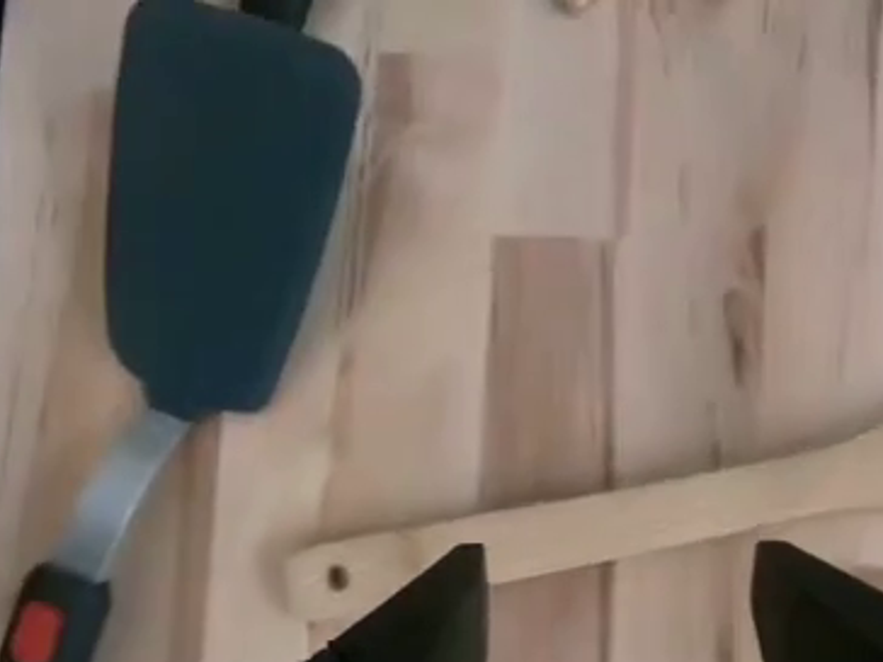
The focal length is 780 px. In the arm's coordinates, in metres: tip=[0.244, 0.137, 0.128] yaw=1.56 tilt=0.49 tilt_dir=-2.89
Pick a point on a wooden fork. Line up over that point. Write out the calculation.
Wooden fork: pixel (787, 486)
Going straight down, the gripper lands at: (650, 542)
Gap right in the image ≈ 0.042 m
Gap up in the image ≈ 0.017 m
Image right, in the arm's axes = (cos(yaw), sin(yaw)) = (cos(1.56), sin(1.56)) = (0.011, 1.000)
Image up, in the arm's axes = (-sin(yaw), cos(yaw)) = (-1.000, 0.011)
Move = gap right * image right + gap up * image up = 0.042 * (0.011, 1.000) + 0.017 * (-1.000, 0.011) = (-0.017, 0.042) m
Goal = tip + move = (0.244, 0.137) + (-0.017, 0.042) = (0.227, 0.179) m
Distance to move = sqrt((-0.017)^2 + 0.042^2) = 0.045 m
Already lined up (within 0.02 m)? 0.045 >= 0.02, so no
